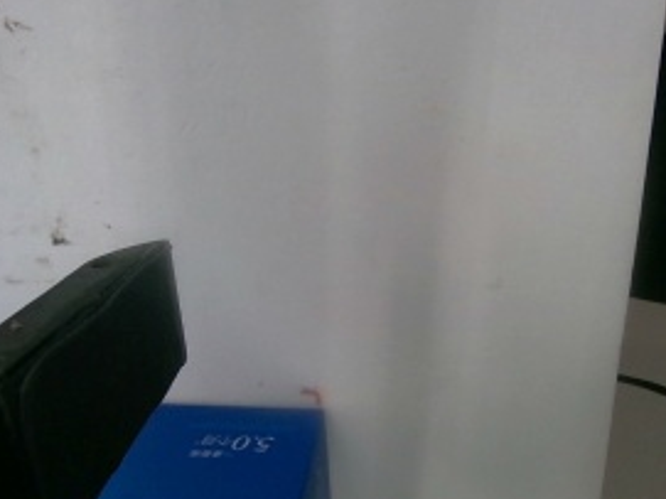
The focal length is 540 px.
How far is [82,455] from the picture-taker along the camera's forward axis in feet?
0.218

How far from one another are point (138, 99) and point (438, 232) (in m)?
0.138

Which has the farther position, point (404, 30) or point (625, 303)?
point (625, 303)

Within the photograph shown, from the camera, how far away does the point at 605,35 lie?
19.7 centimetres

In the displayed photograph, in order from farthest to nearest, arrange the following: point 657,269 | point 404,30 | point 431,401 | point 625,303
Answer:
point 657,269
point 431,401
point 625,303
point 404,30

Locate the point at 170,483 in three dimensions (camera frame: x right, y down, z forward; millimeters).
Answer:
(-64, 93, 220)

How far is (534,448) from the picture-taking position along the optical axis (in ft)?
0.841

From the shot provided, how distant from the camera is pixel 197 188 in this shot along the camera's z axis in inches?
9.36

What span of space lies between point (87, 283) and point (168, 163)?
6.75 inches

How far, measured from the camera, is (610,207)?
0.217m

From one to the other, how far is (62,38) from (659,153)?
1.105 feet

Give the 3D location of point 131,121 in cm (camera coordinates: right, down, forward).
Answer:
(-8.4, -5.4, 23.3)

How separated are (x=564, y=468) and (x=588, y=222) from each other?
0.127 metres

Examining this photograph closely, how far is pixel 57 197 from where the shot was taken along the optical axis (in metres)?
0.247

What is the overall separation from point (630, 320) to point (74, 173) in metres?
0.943

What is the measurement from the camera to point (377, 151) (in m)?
0.223

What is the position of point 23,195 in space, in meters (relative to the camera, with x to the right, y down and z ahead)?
(-0.135, -0.024, 0.249)

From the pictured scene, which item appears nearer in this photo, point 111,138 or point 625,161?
point 625,161

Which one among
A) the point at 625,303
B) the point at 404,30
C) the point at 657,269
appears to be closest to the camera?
the point at 404,30

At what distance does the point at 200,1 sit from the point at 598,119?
0.166 metres

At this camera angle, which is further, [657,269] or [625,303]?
[657,269]

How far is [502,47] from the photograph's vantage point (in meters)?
0.204

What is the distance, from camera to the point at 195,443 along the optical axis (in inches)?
9.49
